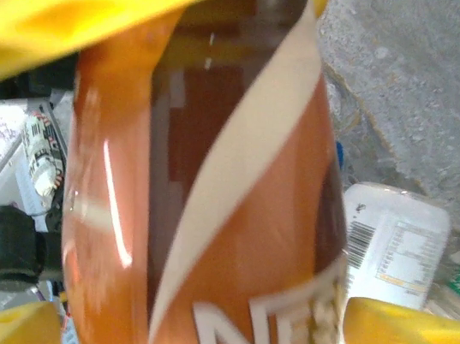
Operator: gripper to the white barcode label seen at (394, 249): go left or go right?
a. right b. left
Robot: a
Operator: Still short of the white barcode label seen at (394, 249) after the jaws advance 5 centimeters straight ahead?
a. Yes b. No
Robot: a
